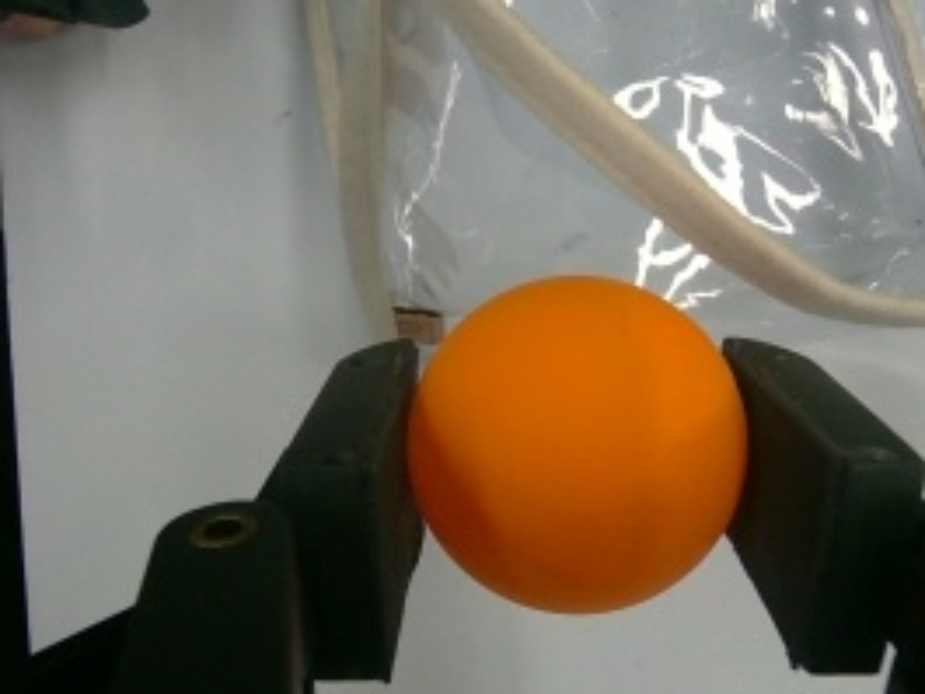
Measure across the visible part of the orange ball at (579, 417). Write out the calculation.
Actual span ~ 4.3 cm
Edge pixels: (579, 277), (579, 612)
Span in the image = 612 - 277 = 335 px
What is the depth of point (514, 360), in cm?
9.2
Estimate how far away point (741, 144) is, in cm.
31.9
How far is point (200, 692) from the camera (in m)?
0.054
